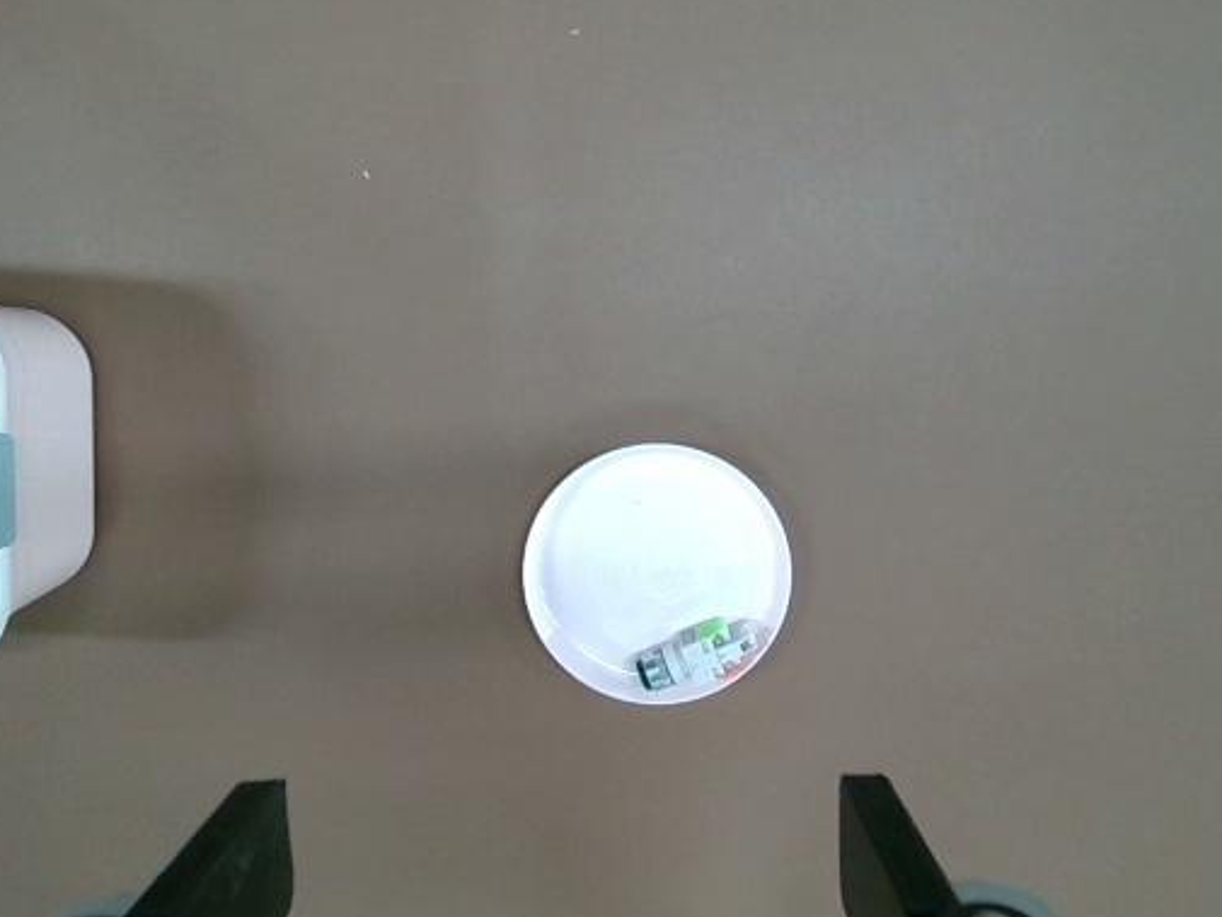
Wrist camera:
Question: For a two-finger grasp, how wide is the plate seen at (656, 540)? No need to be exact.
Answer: Approximately 184 millimetres.

